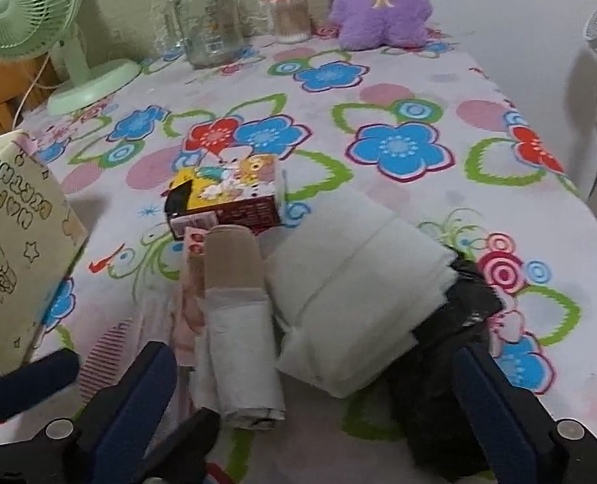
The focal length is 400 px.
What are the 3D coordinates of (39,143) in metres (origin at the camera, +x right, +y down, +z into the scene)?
(-0.353, -0.133, 0.445)

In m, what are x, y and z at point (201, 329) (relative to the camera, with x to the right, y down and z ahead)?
(-0.044, 0.039, 0.174)

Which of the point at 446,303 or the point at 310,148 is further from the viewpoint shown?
the point at 310,148

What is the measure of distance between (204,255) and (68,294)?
12.0 cm

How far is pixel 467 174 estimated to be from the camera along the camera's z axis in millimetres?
255

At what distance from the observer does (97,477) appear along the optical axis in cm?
6.3

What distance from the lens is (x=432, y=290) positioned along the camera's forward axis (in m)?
0.138

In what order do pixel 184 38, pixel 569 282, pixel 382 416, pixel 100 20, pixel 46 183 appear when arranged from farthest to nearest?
pixel 100 20 → pixel 184 38 → pixel 46 183 → pixel 569 282 → pixel 382 416

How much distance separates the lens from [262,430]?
0.506 feet

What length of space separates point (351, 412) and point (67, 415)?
0.144m

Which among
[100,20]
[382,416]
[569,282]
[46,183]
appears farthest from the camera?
[100,20]

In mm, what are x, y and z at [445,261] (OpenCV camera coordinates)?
(54, 7, 141)

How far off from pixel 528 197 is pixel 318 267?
16.0 centimetres

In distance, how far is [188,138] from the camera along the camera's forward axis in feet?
1.152

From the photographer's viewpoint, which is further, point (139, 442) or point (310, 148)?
point (310, 148)

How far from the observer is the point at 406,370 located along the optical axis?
143 mm

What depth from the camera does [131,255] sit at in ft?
0.811

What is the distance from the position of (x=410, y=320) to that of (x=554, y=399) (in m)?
0.082

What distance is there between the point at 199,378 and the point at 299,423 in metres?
0.045

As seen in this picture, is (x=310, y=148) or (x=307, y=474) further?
(x=310, y=148)

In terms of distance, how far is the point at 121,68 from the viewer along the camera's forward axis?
546mm

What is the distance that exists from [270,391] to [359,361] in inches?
1.49

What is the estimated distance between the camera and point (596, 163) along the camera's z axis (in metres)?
0.556
